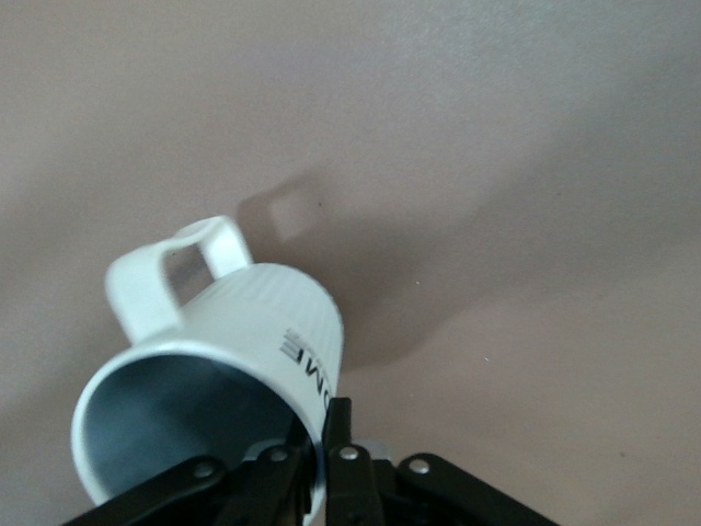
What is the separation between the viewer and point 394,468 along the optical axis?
0.117 metres

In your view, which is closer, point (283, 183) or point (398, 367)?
point (283, 183)

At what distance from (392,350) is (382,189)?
93mm

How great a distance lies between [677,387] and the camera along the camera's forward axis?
0.240 metres

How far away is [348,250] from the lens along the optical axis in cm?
23.2

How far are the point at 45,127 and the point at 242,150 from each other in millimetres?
108

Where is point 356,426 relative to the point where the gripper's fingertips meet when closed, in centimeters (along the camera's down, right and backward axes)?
(4.0, 1.3, -9.6)

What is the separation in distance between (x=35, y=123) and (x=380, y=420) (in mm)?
255

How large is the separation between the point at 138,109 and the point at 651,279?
28.6 cm

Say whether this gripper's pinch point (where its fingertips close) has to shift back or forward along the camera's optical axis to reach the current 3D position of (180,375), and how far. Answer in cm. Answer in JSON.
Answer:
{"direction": "forward", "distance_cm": 2.2}

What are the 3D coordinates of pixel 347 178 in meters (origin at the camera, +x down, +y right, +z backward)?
(-0.045, -0.003, -0.222)

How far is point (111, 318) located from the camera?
9.88 inches

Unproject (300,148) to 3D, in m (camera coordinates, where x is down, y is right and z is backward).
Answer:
(-0.060, -0.027, -0.220)

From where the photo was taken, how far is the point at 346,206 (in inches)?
8.91

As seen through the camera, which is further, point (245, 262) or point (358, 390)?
point (358, 390)

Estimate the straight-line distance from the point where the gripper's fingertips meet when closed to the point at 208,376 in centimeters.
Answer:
7.0

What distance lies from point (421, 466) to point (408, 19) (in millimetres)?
192

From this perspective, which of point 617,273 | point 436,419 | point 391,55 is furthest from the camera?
point 436,419

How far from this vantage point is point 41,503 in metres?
0.290

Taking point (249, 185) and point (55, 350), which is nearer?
point (249, 185)

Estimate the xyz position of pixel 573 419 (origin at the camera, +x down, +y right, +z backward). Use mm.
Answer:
(92, 131, -250)

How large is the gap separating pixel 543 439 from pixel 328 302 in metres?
0.160

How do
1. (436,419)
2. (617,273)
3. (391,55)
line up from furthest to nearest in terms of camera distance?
1. (436,419)
2. (617,273)
3. (391,55)

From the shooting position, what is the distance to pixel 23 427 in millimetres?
275

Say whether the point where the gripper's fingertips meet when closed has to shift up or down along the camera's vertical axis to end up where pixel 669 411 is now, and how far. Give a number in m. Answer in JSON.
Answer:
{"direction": "down", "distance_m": 0.026}

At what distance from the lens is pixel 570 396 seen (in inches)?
9.70

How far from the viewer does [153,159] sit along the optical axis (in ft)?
0.743
